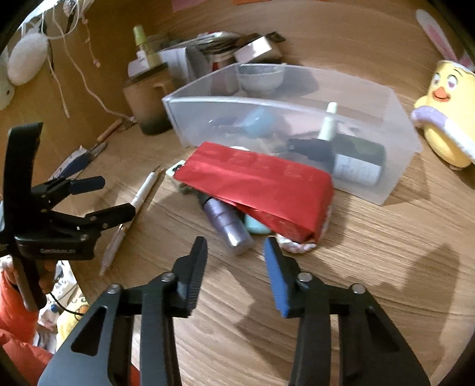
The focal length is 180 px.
If the red packet at x=261, y=184 stays put and the dark bottle at x=356, y=163 is nudged sideways toward it, is the dark bottle at x=356, y=163 nudged right or left?
left
The arm must reach the dark bottle at x=356, y=163, starting from the purple tube; which direction across the image is that, left or right?
right
